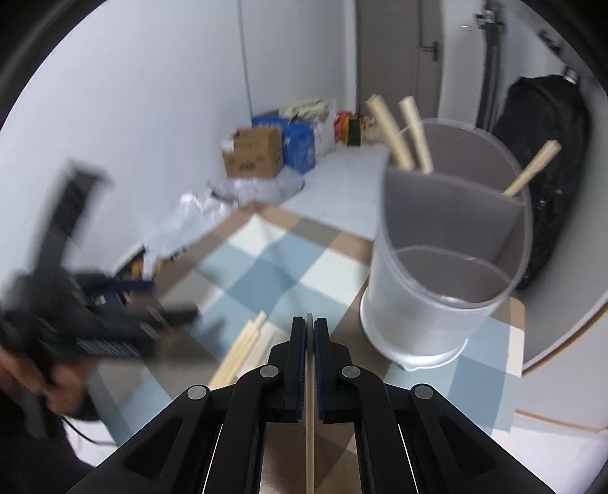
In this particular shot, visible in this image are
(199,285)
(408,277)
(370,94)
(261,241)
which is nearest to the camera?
(408,277)

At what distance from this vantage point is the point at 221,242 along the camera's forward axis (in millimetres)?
308

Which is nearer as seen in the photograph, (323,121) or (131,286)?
(131,286)

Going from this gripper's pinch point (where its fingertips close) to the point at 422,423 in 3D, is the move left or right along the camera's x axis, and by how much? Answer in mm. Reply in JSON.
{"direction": "right", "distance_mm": 31}

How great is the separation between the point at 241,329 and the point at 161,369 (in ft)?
0.321

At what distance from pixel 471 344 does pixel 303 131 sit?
128.2 centimetres

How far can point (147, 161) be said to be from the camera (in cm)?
73.0

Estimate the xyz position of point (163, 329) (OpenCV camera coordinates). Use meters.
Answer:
(-0.098, 0.044, 0.131)

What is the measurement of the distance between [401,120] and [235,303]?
242.5 centimetres

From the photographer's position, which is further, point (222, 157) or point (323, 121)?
point (323, 121)

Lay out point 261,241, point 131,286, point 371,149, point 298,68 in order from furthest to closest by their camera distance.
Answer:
point 371,149, point 298,68, point 261,241, point 131,286

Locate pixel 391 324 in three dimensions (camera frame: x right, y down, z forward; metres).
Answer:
(0.059, 0.043, 0.159)

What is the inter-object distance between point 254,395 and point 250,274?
212mm

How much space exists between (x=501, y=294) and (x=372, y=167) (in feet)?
4.881

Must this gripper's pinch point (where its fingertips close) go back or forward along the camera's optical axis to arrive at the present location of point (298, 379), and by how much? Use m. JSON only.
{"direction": "back", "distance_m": 0.052}

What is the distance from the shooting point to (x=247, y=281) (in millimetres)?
261

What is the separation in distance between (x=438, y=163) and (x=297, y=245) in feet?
0.645

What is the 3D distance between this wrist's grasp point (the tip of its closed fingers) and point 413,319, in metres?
0.064

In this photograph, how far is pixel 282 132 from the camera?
108.8cm

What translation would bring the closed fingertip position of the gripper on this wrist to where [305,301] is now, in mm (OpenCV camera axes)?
(-5, 2, 112)

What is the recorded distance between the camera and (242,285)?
0.257 meters

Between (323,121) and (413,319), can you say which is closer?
(413,319)

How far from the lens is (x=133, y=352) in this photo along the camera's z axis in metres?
0.106

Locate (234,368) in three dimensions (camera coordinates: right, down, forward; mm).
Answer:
(-68, 94, 190)

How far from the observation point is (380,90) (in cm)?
176.6

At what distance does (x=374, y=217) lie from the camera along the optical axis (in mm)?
1031

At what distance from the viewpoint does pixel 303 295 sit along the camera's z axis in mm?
246
